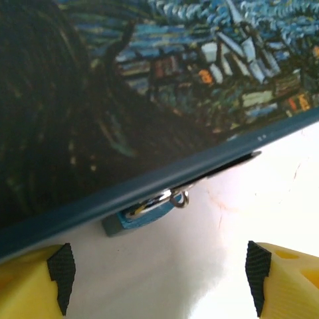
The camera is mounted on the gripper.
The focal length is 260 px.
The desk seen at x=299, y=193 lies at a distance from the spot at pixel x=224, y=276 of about 71 mm.
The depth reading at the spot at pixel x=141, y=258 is 107 mm.
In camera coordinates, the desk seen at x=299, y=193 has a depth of 153 mm.
